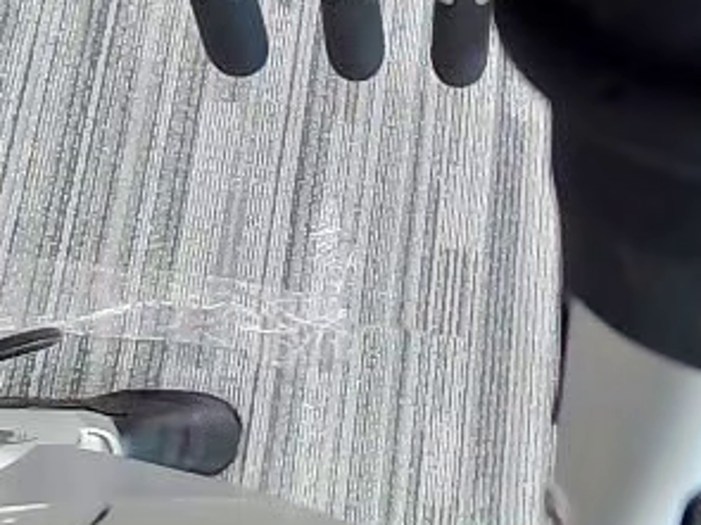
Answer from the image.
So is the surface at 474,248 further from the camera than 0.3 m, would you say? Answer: Yep.
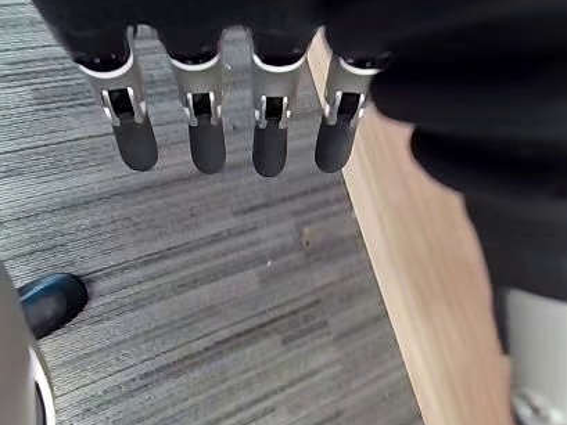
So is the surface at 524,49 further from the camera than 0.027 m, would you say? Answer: Yep.
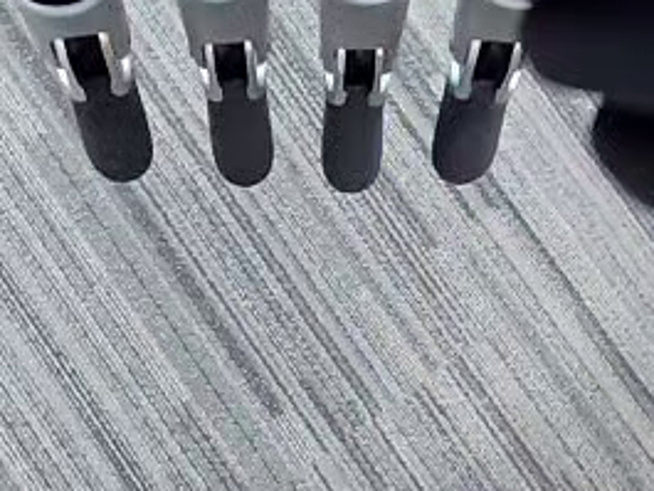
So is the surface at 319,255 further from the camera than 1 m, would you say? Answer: Nope.
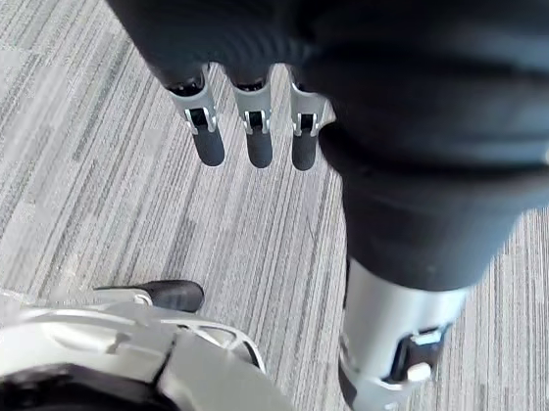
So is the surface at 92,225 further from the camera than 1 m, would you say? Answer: Nope.
